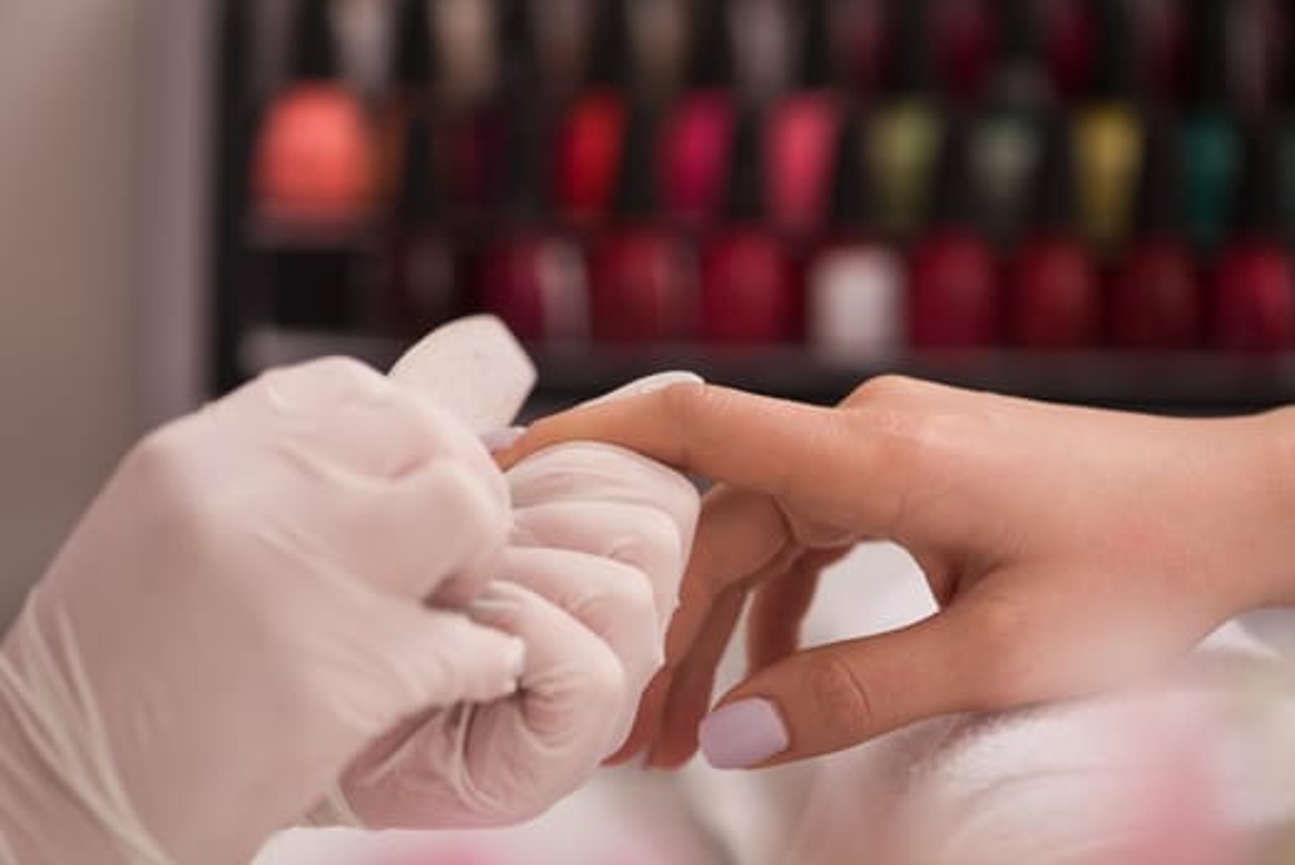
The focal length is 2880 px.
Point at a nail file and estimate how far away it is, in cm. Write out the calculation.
Pixel: (470, 371)
Endpoints: (406, 352), (530, 389)
Size in pixels = √((530 - 406)² + (389 - 352)²) = 129 px
Actual size ≈ 2.5 cm
Distance = focal length · actual size / size in pixels = 2880 · 2.5 / 129 = 55.8 cm
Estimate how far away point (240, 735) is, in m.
0.47
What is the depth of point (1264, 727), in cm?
53.0
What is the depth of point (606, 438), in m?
0.56
